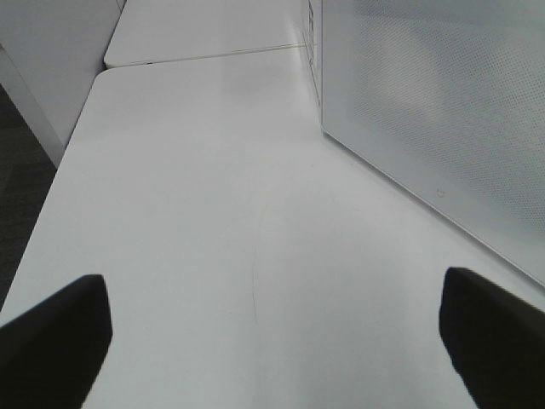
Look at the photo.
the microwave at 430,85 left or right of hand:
right
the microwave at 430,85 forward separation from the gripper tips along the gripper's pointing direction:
26.8 centimetres
